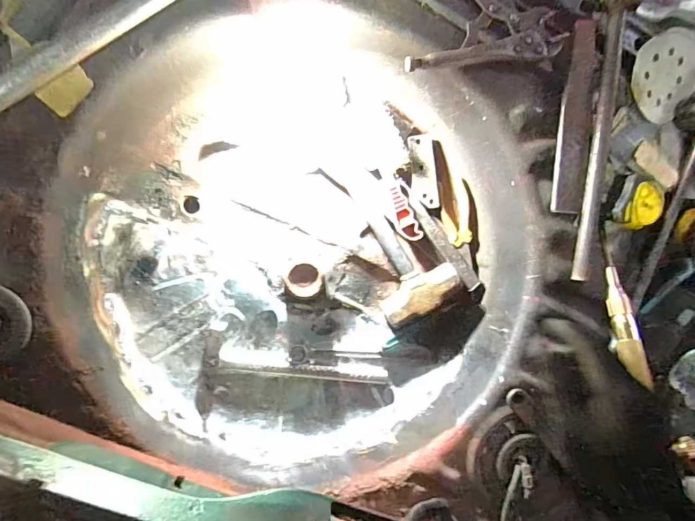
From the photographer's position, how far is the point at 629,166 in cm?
59.5

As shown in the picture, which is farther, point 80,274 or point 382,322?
point 382,322

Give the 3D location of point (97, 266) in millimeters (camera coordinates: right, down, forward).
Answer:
(-340, 8, 588)

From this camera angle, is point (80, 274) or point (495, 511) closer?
point (80, 274)

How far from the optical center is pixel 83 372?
50.2cm

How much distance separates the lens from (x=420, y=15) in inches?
21.71

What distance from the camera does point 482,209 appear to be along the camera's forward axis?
693 millimetres

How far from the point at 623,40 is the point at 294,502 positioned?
694mm

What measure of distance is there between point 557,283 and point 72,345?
24.93 inches

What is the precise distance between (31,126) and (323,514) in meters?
0.483

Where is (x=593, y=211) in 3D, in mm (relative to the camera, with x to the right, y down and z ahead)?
(341, -67, 591)

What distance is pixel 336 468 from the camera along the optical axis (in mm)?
606

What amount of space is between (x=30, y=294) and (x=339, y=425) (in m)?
0.454

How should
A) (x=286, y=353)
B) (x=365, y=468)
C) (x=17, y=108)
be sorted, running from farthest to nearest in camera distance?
(x=286, y=353)
(x=365, y=468)
(x=17, y=108)

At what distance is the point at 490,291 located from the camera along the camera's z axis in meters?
0.697

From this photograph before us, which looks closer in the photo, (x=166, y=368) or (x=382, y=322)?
(x=166, y=368)

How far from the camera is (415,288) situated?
66.1 cm

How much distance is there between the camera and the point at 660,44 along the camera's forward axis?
57.6 cm

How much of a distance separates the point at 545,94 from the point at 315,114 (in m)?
0.325

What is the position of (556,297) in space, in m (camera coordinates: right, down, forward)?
(0.300, 0.054, 0.610)

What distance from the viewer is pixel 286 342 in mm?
672

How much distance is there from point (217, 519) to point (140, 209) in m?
0.464

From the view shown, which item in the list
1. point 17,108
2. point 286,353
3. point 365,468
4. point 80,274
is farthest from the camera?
point 286,353
